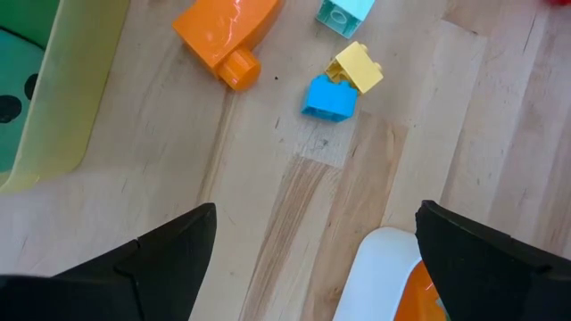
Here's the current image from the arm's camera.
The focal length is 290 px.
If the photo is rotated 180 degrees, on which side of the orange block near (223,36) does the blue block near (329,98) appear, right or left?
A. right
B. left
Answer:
B
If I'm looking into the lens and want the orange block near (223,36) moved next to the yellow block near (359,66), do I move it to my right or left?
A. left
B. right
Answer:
A
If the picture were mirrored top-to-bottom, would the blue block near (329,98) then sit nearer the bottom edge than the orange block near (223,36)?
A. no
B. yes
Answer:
A
